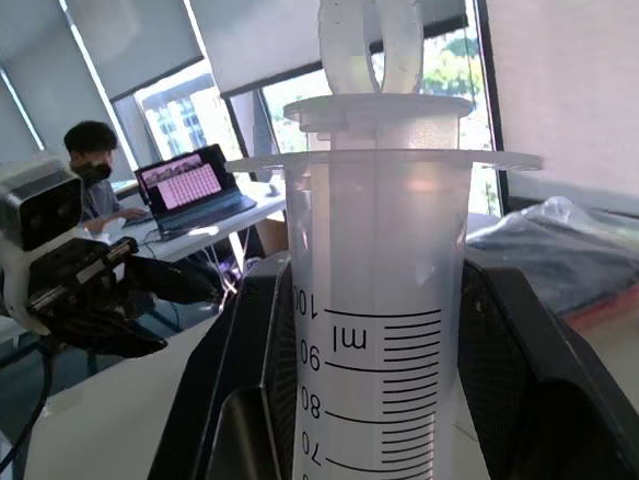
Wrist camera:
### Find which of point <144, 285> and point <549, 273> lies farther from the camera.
point <549, 273>

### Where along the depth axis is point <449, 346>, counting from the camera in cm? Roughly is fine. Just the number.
8

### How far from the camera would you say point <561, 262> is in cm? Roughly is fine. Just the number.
49

